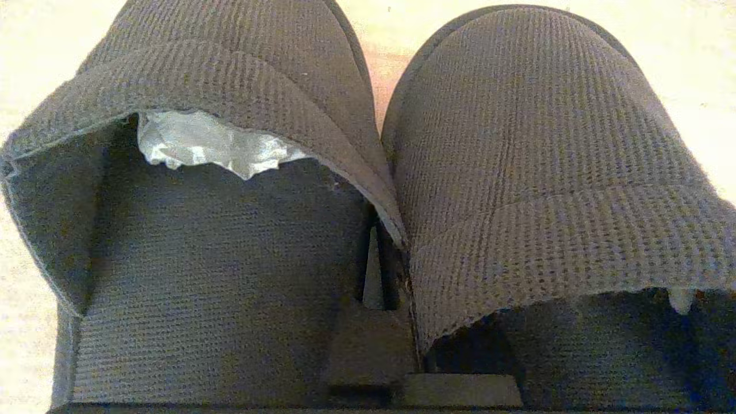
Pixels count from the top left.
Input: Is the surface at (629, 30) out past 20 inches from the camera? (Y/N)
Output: N
